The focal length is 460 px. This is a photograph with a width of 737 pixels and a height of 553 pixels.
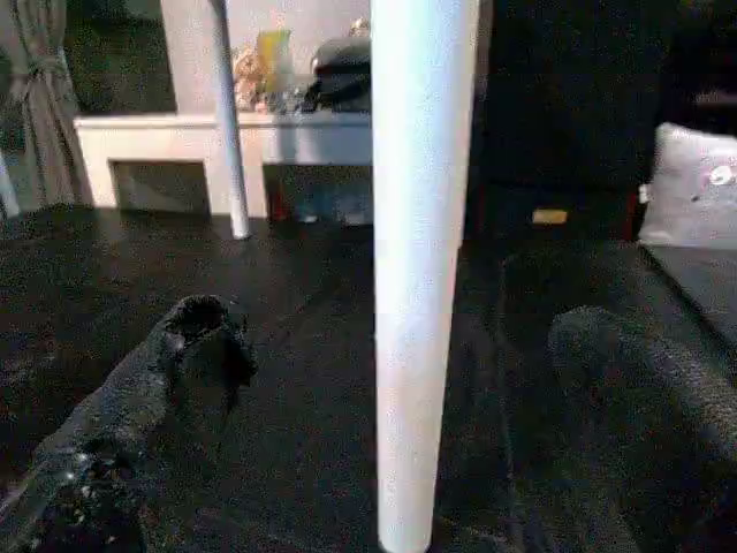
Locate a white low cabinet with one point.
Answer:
(276, 143)

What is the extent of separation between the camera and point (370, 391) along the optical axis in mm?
380

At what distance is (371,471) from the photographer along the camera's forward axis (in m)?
0.29

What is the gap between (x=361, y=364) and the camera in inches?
16.49

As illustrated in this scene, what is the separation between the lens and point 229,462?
0.31 metres

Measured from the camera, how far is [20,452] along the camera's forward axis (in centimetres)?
32.4

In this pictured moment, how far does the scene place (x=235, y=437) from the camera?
332mm

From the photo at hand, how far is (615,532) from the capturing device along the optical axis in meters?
0.24

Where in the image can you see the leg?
[417, 265]
